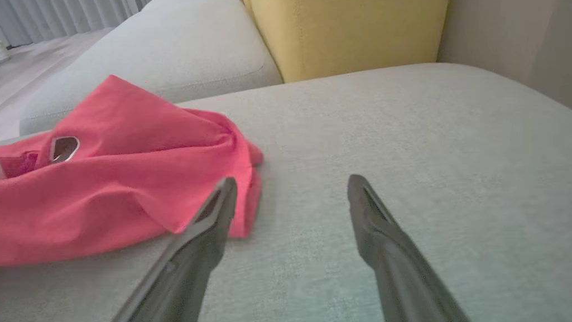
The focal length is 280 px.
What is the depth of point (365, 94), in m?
0.339
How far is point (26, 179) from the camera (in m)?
0.161
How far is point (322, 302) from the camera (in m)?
0.152
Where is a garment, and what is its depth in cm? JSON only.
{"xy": [99, 202], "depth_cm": 16.9}
